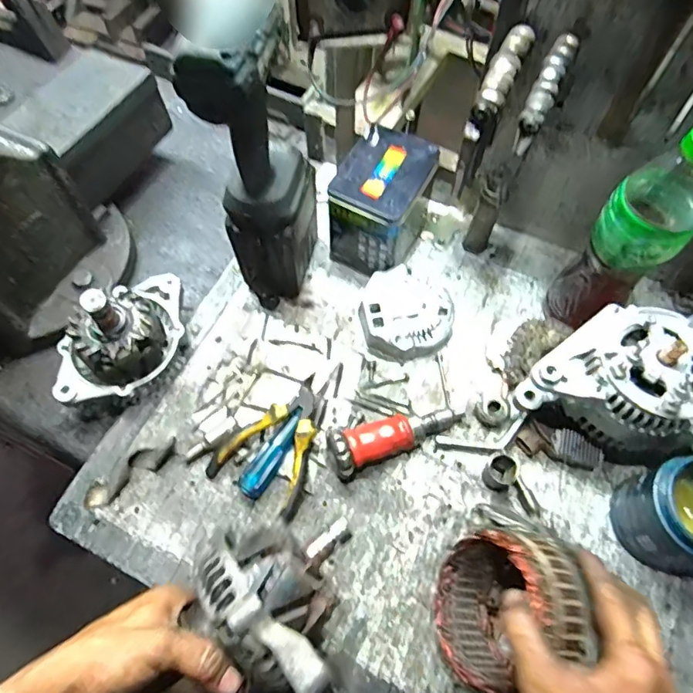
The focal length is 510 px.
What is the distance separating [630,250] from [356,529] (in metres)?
0.377

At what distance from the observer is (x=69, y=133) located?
601 millimetres

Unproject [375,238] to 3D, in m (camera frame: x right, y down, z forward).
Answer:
(0.034, -0.126, 0.595)

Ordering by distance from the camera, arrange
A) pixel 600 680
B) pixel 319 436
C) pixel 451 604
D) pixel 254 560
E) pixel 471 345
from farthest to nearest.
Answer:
pixel 471 345 → pixel 319 436 → pixel 451 604 → pixel 254 560 → pixel 600 680

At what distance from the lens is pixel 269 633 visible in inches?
13.70

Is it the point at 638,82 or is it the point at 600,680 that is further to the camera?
the point at 638,82

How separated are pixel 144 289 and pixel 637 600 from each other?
56.6 cm

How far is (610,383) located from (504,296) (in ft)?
0.713

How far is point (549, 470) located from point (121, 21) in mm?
1250

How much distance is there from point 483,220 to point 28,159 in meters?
0.523

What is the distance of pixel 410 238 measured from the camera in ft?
2.215

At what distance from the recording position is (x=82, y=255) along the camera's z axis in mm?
656

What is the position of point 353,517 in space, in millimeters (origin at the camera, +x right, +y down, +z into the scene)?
(7, 176, 523)

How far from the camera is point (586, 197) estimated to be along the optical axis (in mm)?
599

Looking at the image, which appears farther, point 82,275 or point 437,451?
point 82,275

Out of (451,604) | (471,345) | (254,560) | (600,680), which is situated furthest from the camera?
(471,345)

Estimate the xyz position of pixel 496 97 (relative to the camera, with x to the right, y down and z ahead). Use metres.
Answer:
(0.128, -0.212, 0.432)

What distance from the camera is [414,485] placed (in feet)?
1.774

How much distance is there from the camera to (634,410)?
1.485 ft

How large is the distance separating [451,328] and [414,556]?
0.263 m

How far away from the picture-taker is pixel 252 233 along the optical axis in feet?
1.775

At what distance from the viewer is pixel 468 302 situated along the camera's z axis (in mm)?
646

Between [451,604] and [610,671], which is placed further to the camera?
[451,604]
